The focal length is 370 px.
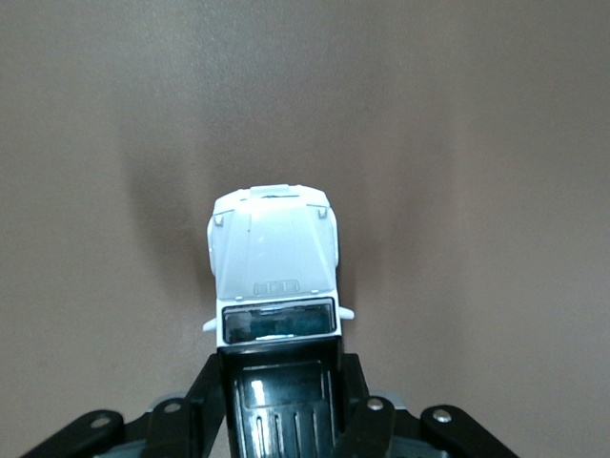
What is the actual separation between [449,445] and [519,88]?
153 millimetres

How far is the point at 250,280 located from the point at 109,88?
0.323ft

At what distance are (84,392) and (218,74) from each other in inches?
6.17

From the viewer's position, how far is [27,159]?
0.15 meters

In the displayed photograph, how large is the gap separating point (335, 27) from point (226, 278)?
0.11m

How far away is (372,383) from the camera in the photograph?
0.18m

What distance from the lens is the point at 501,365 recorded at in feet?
0.62

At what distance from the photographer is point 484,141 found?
17.0 centimetres

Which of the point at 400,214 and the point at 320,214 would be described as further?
the point at 400,214

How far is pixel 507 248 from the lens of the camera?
180 mm

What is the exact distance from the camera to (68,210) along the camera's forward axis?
157 mm

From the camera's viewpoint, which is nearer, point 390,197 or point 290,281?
point 290,281

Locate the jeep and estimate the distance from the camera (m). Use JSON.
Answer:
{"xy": [274, 287], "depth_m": 0.138}

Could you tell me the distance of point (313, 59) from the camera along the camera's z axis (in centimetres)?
15.6

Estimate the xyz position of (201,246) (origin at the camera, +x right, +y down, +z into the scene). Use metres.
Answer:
(-0.048, 0.006, 0.165)

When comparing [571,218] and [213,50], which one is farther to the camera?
[571,218]

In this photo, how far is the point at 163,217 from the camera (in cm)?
16.1

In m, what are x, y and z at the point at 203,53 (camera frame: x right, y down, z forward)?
(-0.043, -0.074, 0.152)
